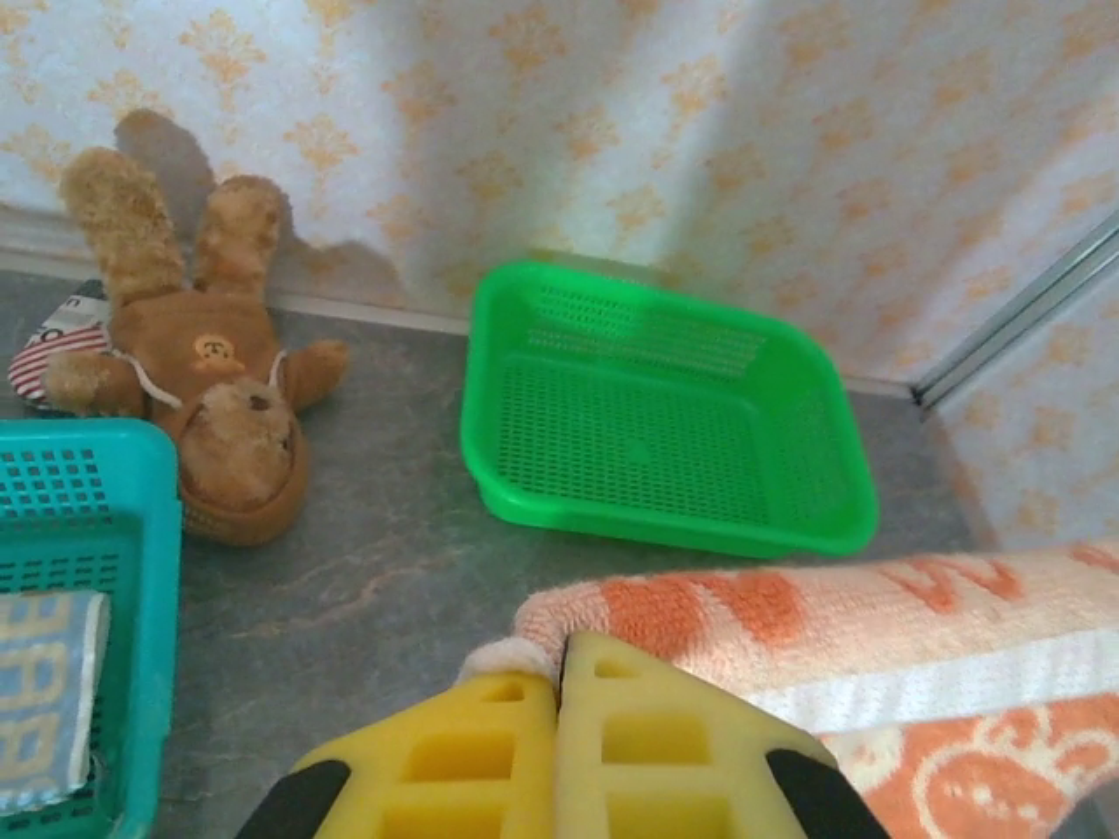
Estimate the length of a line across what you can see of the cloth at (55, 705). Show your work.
True size: about 12.0 cm
Opposite edges: (55, 593), (55, 801)
Size in pixels = 801 - 593 = 208 px
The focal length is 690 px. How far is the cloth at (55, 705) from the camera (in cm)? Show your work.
Depth = focal length * true size / size in pixels = 690 * 12.0 / 208 = 39.8 cm
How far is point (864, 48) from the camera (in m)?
0.54
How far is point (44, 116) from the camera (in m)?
0.53
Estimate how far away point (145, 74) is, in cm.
51.4
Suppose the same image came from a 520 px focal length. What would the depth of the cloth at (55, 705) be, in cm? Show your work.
Depth = focal length * true size / size in pixels = 520 * 12.0 / 208 = 30.0 cm
